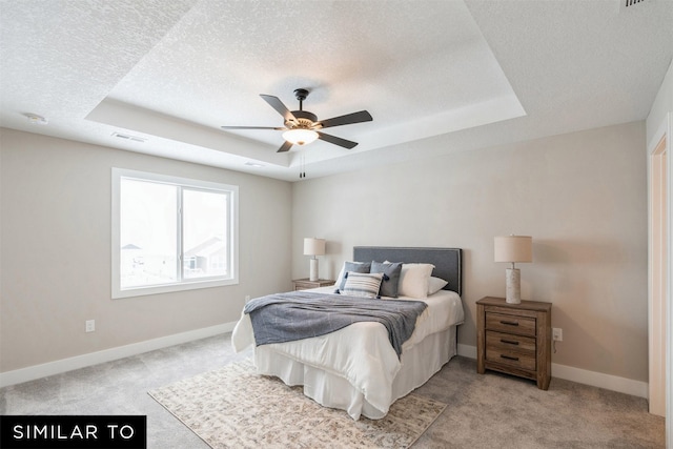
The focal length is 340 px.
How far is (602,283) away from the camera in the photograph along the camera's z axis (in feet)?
10.2

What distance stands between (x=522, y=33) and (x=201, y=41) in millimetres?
1916

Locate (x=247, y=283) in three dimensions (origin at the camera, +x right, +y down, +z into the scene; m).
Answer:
(-1.42, 0.94, 5.34)

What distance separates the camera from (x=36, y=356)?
3.32 m

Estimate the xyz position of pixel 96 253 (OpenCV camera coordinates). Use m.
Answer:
(-2.70, 0.33, 3.77)

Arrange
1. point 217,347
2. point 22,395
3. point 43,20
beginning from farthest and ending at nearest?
1. point 217,347
2. point 22,395
3. point 43,20

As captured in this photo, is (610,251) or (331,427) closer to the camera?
(331,427)

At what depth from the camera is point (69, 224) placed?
358cm

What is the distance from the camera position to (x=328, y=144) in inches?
171

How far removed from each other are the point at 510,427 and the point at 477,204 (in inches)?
90.2

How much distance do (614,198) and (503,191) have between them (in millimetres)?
962

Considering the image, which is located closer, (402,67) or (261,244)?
(402,67)

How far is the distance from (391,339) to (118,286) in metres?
3.27

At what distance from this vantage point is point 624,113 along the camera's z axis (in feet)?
9.30

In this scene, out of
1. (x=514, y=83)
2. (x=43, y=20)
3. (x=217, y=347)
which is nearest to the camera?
(x=43, y=20)

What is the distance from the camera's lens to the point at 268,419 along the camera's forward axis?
252 centimetres

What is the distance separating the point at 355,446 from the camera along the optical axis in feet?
7.18

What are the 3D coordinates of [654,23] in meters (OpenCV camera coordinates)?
(1.58, -1.00, 1.66)

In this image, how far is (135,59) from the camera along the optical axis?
2029mm

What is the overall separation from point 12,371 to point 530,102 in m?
5.19

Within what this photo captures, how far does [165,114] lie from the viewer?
346 centimetres

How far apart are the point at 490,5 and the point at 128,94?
9.65ft
